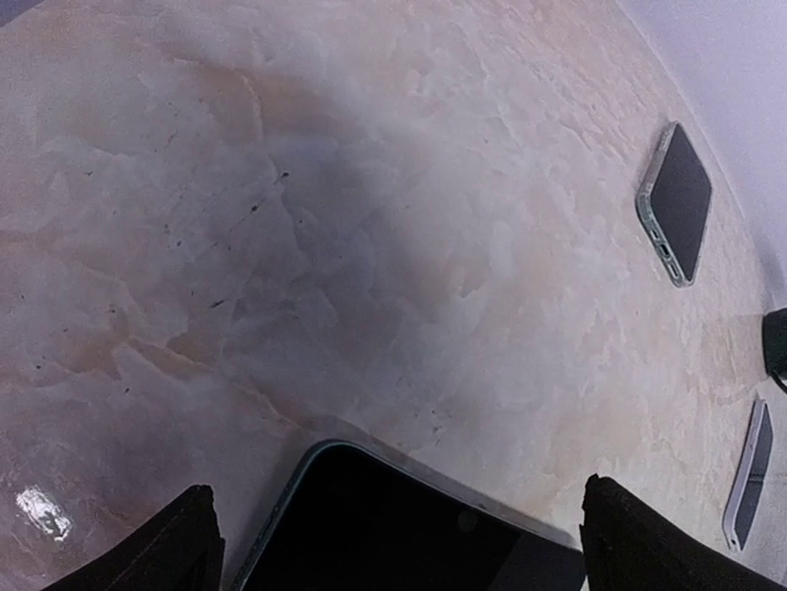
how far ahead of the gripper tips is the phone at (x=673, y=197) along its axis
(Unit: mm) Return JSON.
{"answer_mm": 198}
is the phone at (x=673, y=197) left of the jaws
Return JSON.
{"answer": false}
